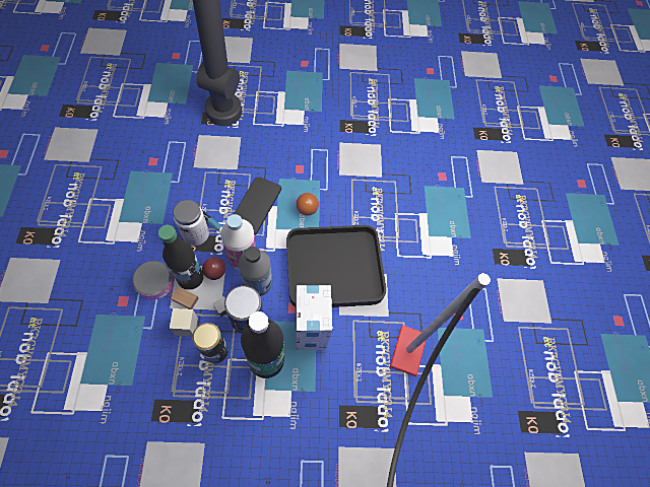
Q1. What is the true 3D distance from the surface at (x=276, y=183) to the surface at (x=490, y=330)?
A) 62.4 cm
B) 286.0 cm
C) 29.2 cm
D) 133.6 cm
A1. A

Q2. Find the depth of the bottle seen at (x=237, y=238).
A) 94.9 cm
B) 53.3 cm
A2. A

Q3. Tell me the distance from the viewpoint to the block seen at (x=185, y=298).
A) 101.3 cm
B) 69.1 cm
A3. A

